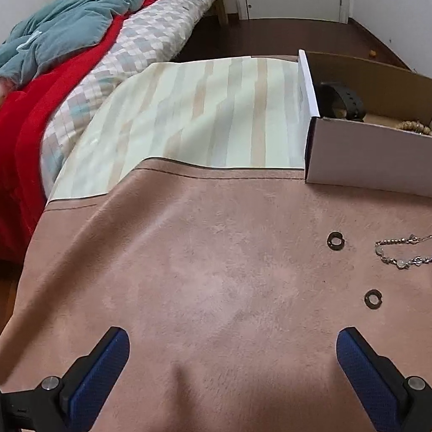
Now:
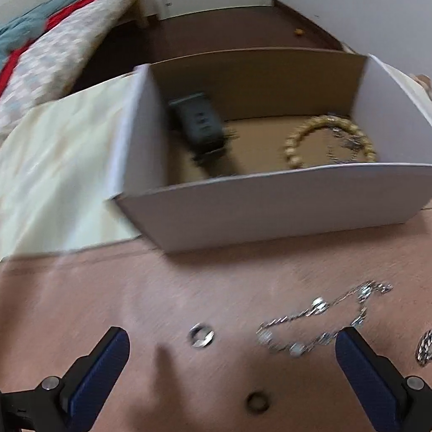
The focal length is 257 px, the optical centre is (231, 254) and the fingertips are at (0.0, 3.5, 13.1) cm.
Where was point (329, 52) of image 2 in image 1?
[419, 75]
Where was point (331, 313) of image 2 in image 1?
[420, 245]
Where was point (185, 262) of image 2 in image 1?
[322, 190]
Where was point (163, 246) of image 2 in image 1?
[307, 176]
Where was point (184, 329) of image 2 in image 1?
[323, 235]
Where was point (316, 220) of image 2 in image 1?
[414, 180]
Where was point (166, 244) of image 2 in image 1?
[313, 174]
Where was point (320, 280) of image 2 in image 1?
[412, 223]
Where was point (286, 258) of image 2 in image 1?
[391, 204]
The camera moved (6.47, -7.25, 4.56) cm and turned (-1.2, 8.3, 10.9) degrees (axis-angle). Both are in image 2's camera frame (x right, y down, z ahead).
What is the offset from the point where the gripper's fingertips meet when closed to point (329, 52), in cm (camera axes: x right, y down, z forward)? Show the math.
Match in image 1: (419, 75)
Lens distortion: too large to triangulate
Depth by eye: about 13.7 cm
Right of the camera: about 7.4 cm
Down from the camera: about -15.1 cm
From the fingertips = (right, down, depth) - fingertips = (7.4, -15.1, 13.7) - (0.0, 3.5, 13.1) = (7.4, -18.6, 0.6) cm
Between the fingers? no
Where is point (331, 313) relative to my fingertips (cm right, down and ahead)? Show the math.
Match in image 1: (420, 245)
Lens distortion: too large to triangulate
Depth by eye: about 14.3 cm
Right of the camera: about 6.0 cm
Down from the camera: about 3.5 cm
From the fingertips = (right, down, depth) - fingertips = (6.0, 3.5, 14.3) - (0.0, 3.5, 13.1) = (6.0, 0.0, 1.2) cm
Between the fingers? no
